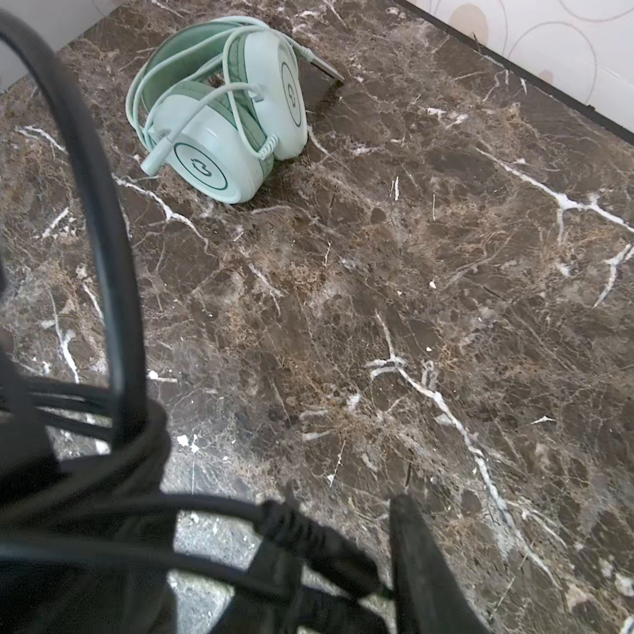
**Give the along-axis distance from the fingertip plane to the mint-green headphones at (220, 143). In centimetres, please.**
Roughly 25.6 centimetres.

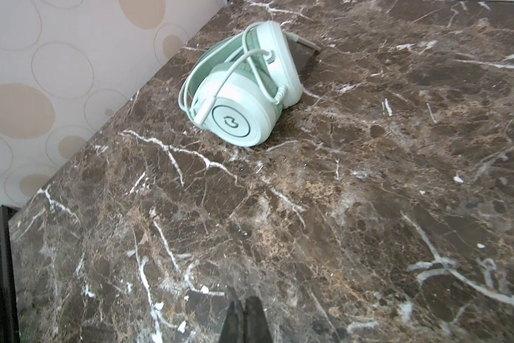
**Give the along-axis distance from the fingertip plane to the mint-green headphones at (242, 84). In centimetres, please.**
Roughly 19.9 centimetres.

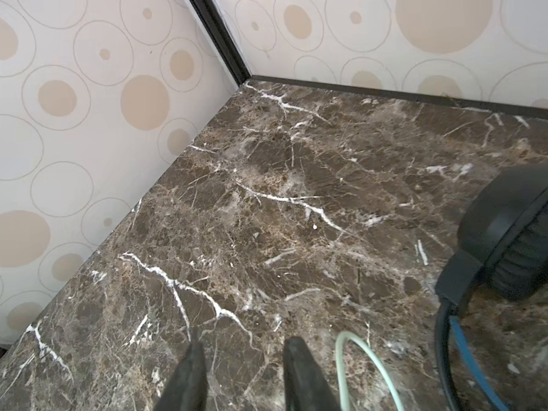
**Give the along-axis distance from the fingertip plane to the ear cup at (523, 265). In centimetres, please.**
Roughly 9.0 centimetres.

